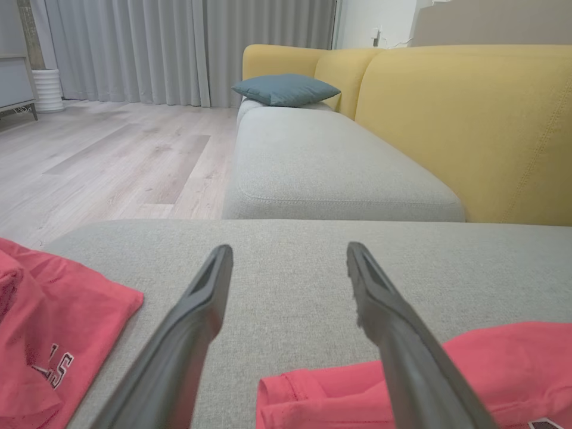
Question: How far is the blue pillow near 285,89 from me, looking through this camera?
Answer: Looking through the camera, the blue pillow near 285,89 is about 63.5 in away.

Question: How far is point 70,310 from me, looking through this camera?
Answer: Looking through the camera, point 70,310 is about 8.7 in away.

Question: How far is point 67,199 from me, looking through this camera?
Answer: Looking through the camera, point 67,199 is about 48.6 in away.

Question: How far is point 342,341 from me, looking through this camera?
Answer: Looking through the camera, point 342,341 is about 9.7 in away.

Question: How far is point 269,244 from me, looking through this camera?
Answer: Looking through the camera, point 269,244 is about 15.1 in away.

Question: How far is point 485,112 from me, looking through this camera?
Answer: Looking through the camera, point 485,112 is about 27.1 in away.

